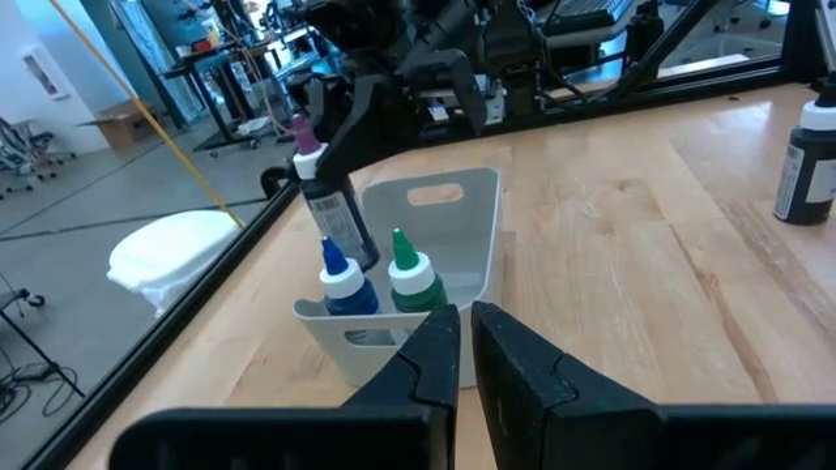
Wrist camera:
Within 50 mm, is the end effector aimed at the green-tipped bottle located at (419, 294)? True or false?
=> False
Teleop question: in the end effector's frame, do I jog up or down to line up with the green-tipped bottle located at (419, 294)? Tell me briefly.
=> Move the gripper down.
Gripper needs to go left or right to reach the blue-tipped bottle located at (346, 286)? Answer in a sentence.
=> With the gripper as reference, the blue-tipped bottle located at (346, 286) sits to the left.
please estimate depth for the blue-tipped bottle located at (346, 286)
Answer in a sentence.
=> Along the camera's viewing axis, the blue-tipped bottle located at (346, 286) is 279 mm out.
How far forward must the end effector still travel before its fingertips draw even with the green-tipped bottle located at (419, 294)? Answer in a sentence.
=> The approach-axis offset between the TCP and the green-tipped bottle located at (419, 294) is 142 mm.
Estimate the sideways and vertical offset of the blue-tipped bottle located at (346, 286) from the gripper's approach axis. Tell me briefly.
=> Go 60 mm to the left and 68 mm down.
